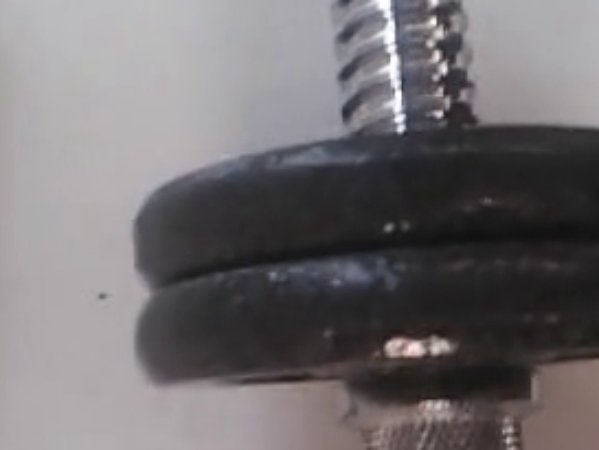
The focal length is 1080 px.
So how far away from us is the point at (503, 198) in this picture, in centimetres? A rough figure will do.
Close to 12 centimetres.
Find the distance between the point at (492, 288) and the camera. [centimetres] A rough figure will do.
Close to 12 centimetres.
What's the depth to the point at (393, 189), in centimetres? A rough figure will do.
Roughly 12 centimetres.
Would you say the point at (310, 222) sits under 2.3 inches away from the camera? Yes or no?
no
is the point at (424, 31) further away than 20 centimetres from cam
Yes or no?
no
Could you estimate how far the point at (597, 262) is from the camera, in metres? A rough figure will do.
Close to 0.12 metres.
